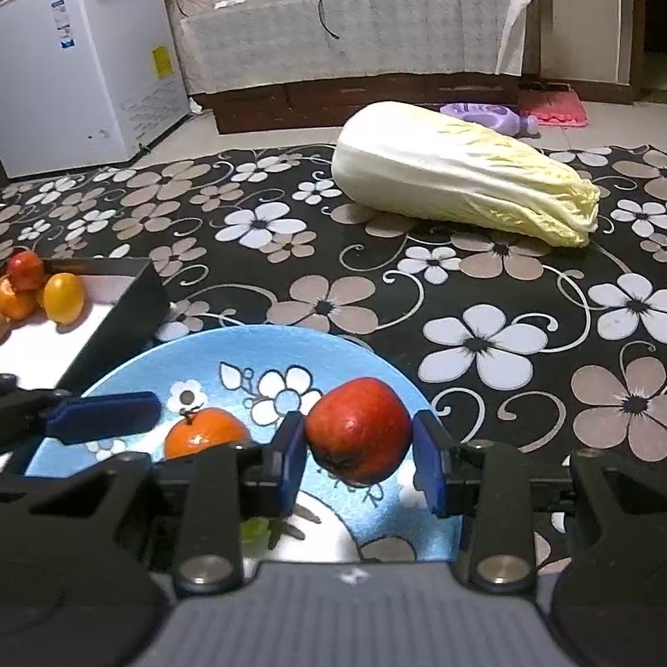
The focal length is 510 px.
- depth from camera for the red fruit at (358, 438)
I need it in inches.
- Around 5.1 in.
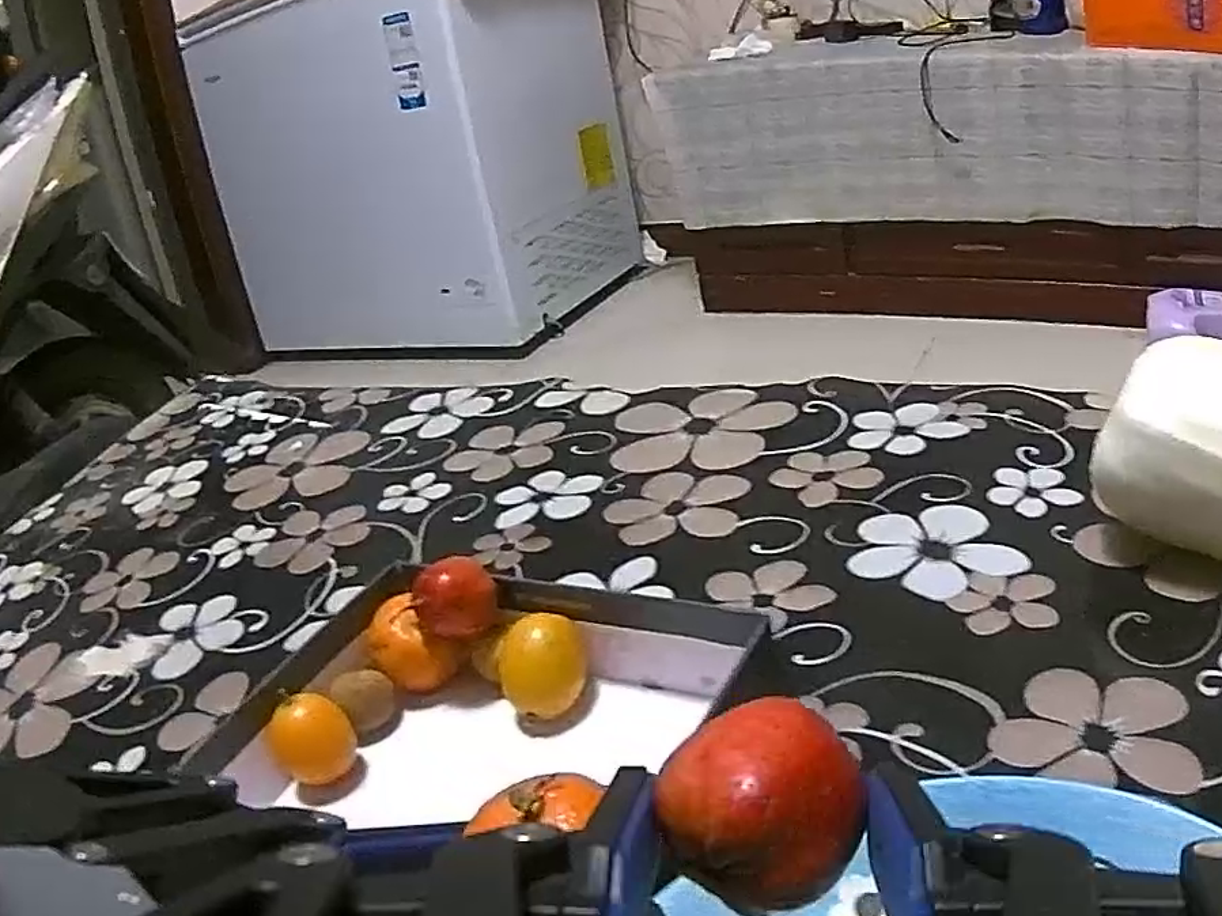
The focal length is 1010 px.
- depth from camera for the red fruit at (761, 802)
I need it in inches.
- Around 5.1 in.
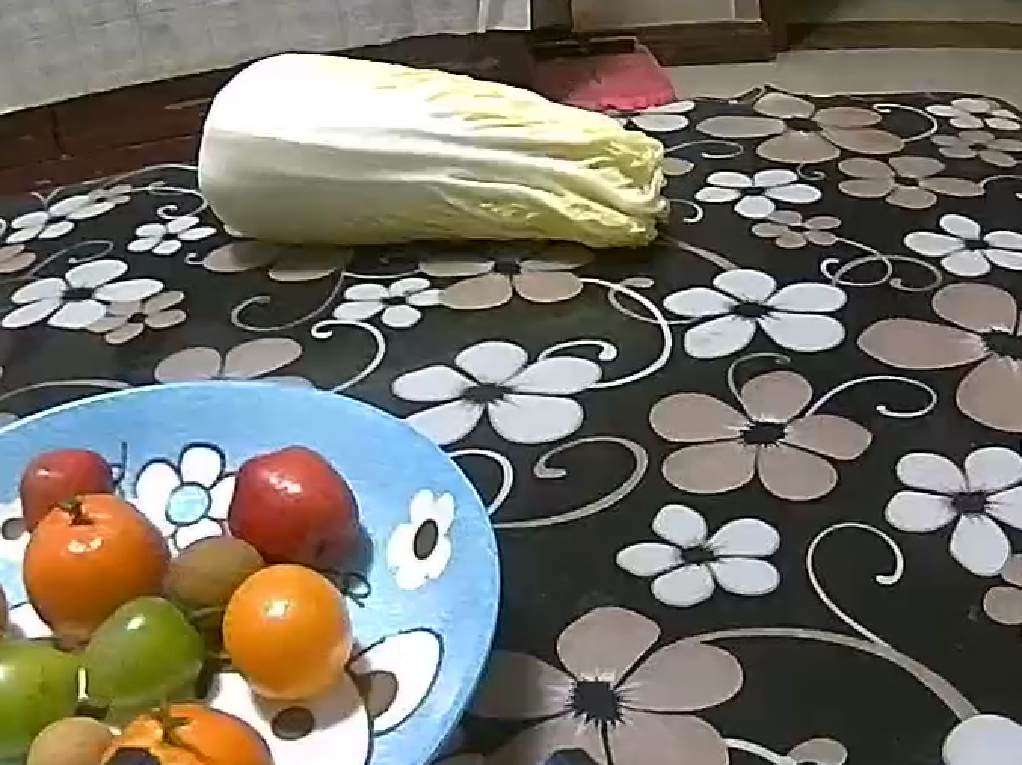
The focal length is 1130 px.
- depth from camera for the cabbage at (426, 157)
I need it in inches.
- Around 17.7 in.
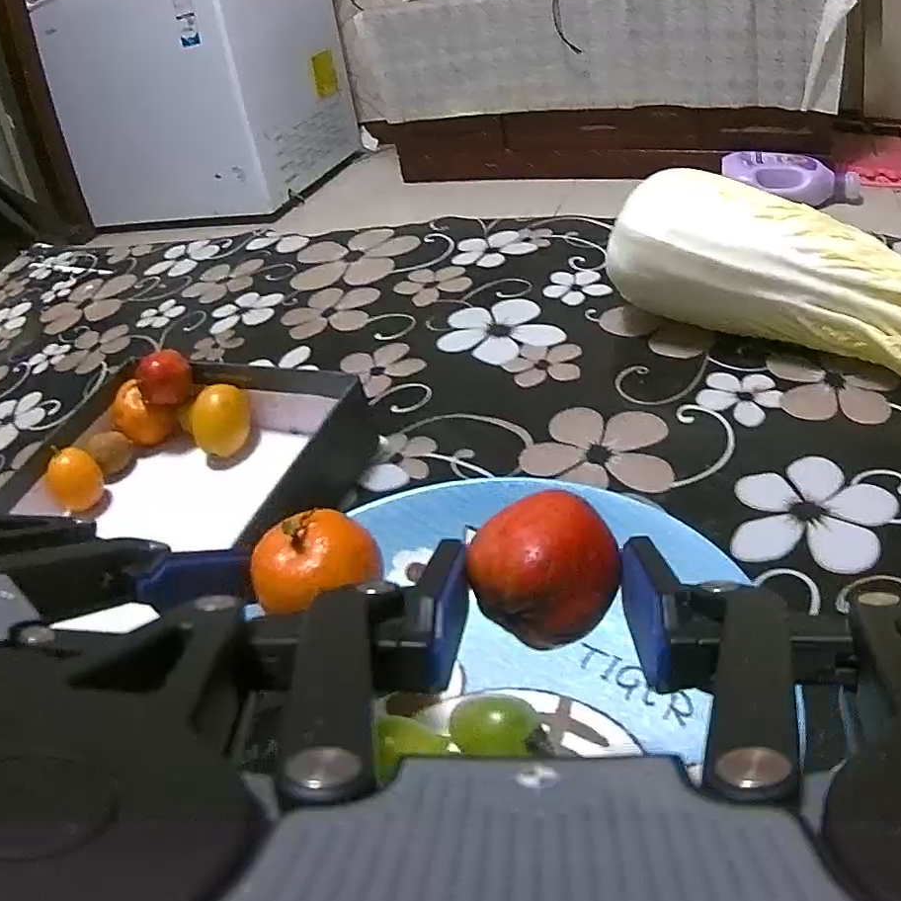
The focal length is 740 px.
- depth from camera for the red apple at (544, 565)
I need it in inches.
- Around 5.2 in.
